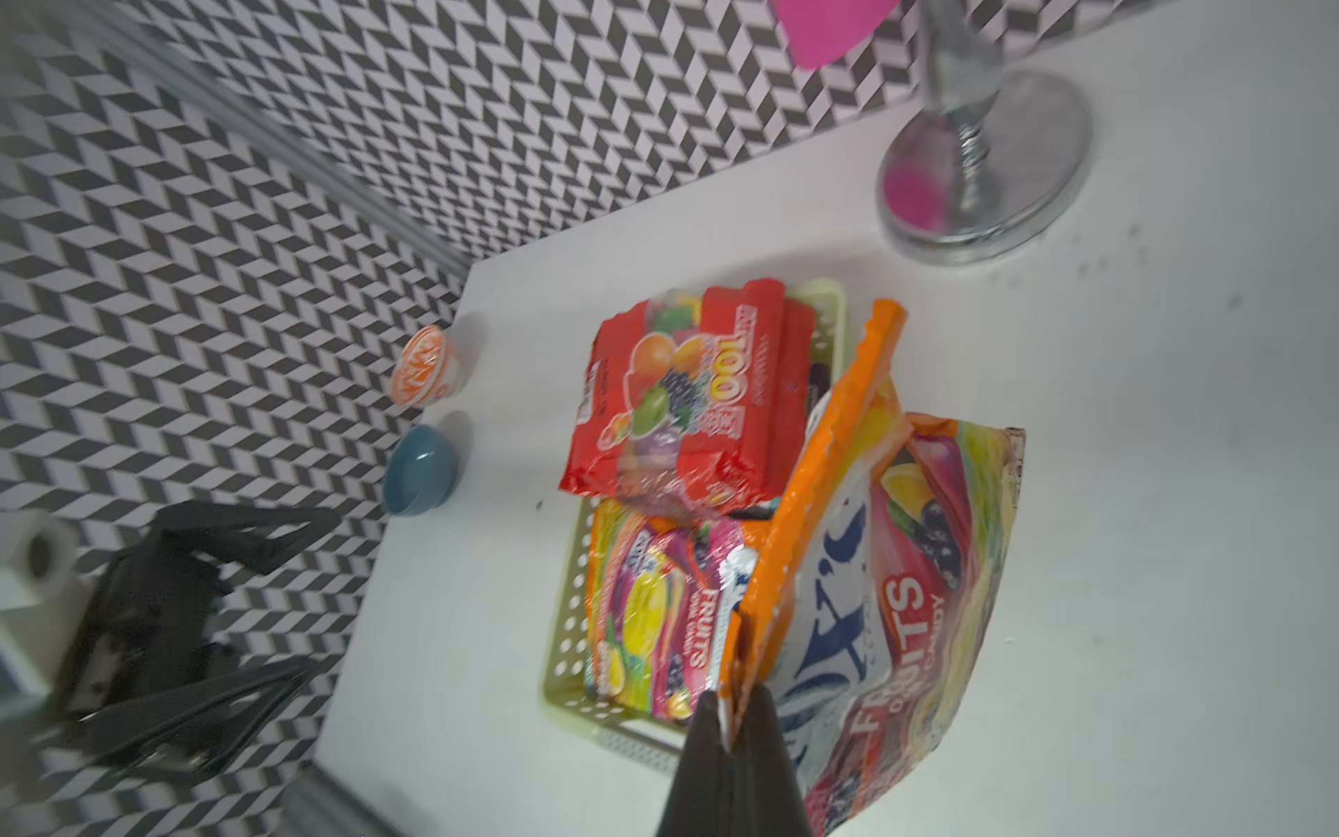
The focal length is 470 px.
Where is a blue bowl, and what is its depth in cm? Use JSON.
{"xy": [415, 486], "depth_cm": 61.8}
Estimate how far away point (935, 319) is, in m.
0.355
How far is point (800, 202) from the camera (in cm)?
46.3
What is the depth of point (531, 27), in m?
0.434
